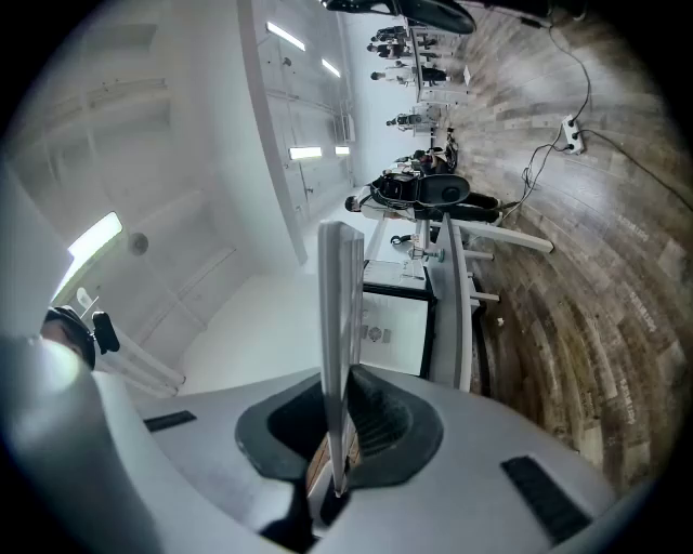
Is it the case that the point at [483, 280] is closer to the camera than the point at [310, 379]?

no

what is distance of the point at [327, 363] to the camera
I need it in mm. Roughly is fine. Use a full sentence.

Relative to the camera, the point at [327, 363] sits at a depth of 74 mm.

How far into the scene is the point at [211, 316], counting from the camera? I need it in mm. Roughly is fine. Use a full sentence.

Along the camera's viewing axis, the point at [211, 316] is 1642 mm out.

